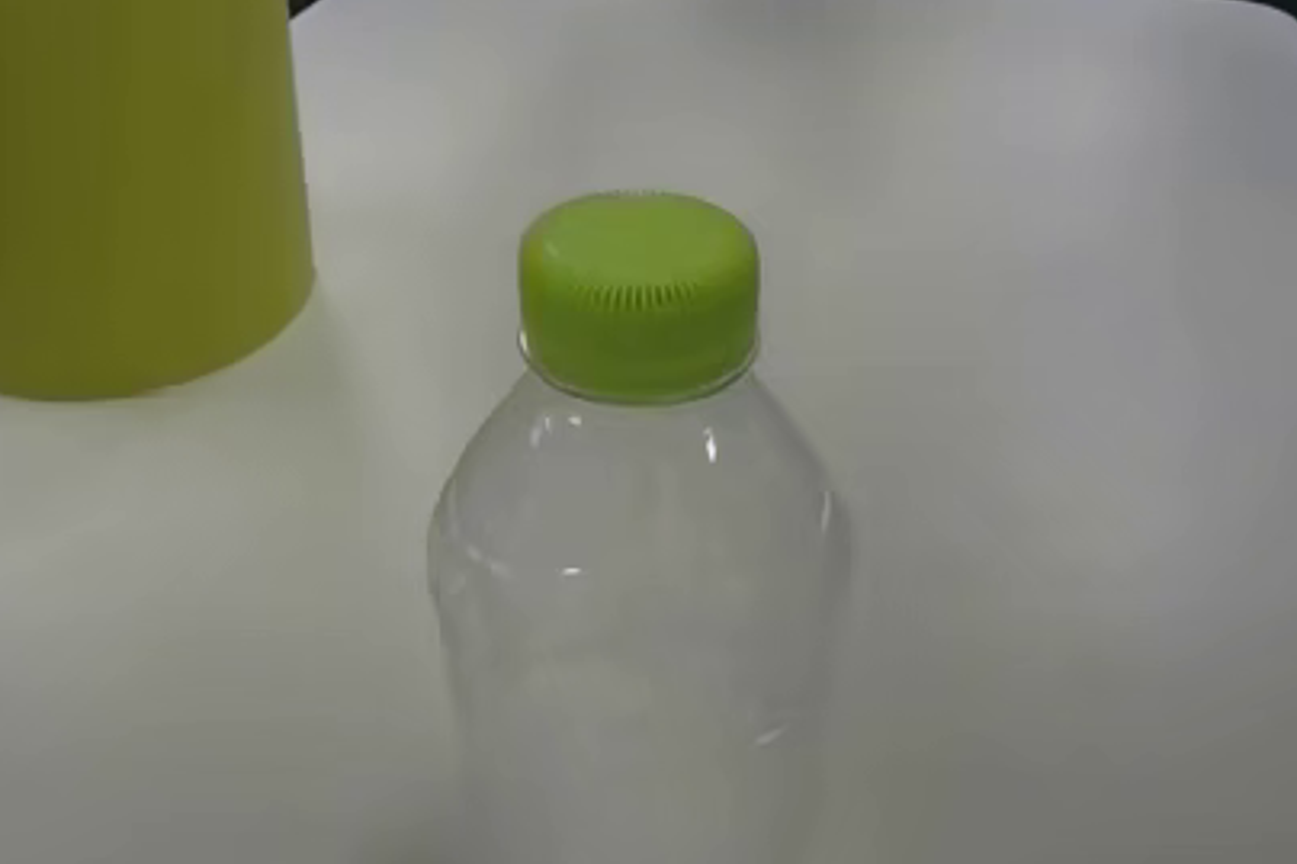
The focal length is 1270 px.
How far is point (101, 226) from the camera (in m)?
0.431
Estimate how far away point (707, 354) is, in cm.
15.8
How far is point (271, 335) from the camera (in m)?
0.511
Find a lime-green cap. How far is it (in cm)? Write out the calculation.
Pixel: (601, 297)
Edges: (521, 298), (756, 298)
Size in pixels = 756 - 521 = 235 px
Real size ≈ 2.9 cm
Distance from the camera = focal length × real size / size in pixels = 1270 × 2.9 / 235 = 15.7 cm
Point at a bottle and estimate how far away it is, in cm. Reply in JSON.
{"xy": [640, 599], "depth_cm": 17.1}
